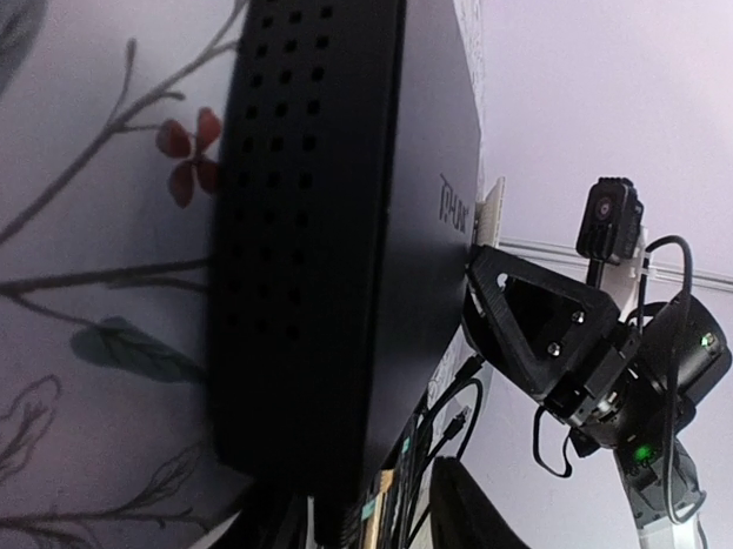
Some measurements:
[request] Which one is more distant from the lens: point column 573, row 276 or point column 148, row 368?
[reply] point column 573, row 276
[request] depth check: point column 414, row 267 vs point column 552, row 113, which is farther
[reply] point column 552, row 113
[request] Is point column 701, row 275 located more distant from the camera compared to point column 600, row 513? Write 1 for yes and 0 for no.
[reply] 1
[request] Need depth of point column 710, row 370 from the camera.
[reply] roughly 20.6 centimeters
[request] How far from point column 573, row 276 is point column 148, row 368?
[reply] roughly 86.7 centimeters
[request] how far is it point column 414, row 267 to point column 552, row 113
[reply] roughly 63.2 centimeters
